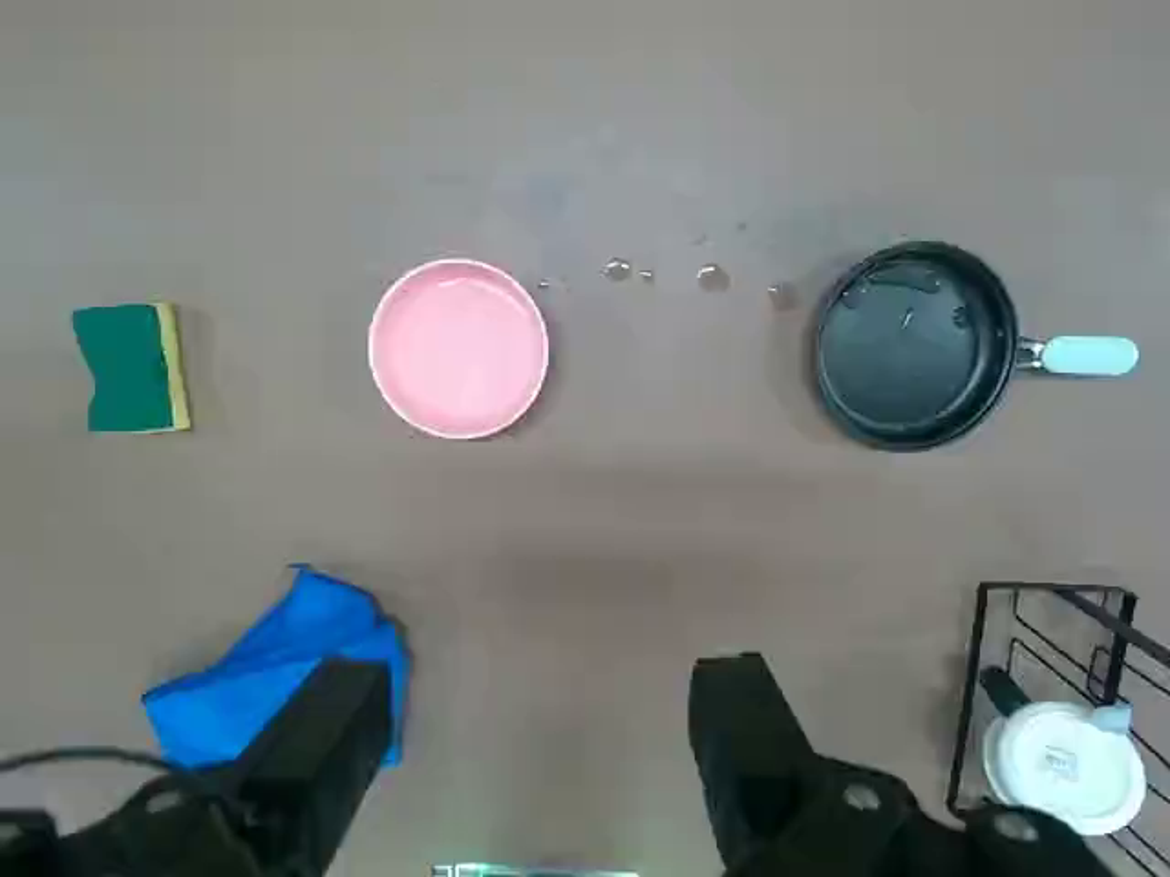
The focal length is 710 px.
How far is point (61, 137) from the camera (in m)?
0.553
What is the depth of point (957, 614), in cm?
62.1
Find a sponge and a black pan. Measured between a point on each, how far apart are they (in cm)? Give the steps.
Sponge: pixel (128, 342), depth ≈ 55.8 cm
Black pan: pixel (920, 346), depth ≈ 57.8 cm
Difference in the image plane ≈ 63.8 cm
Depth difference = 57.8 - 55.8 = 2.0 cm
Straight-line distance = sqrt(difference in the image plane^2 + depth difference^2) = sqrt(63.8^2 + 2.0^2) = 63.8 cm
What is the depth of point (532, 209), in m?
0.561
